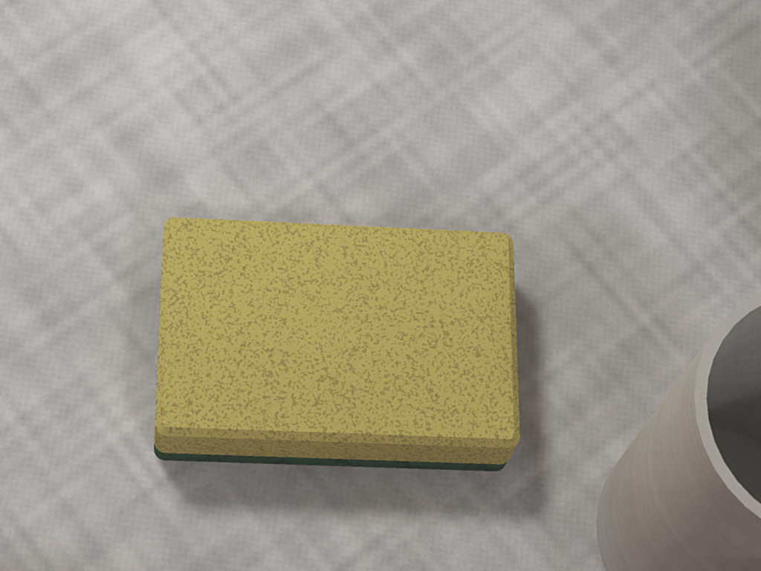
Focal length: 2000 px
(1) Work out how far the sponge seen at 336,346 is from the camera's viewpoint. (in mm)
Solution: Approx. 573mm.
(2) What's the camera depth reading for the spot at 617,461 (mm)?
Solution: Approx. 596mm.
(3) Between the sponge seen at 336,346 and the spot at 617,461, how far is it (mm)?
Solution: Approx. 93mm.
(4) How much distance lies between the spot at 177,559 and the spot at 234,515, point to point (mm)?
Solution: Approx. 21mm.
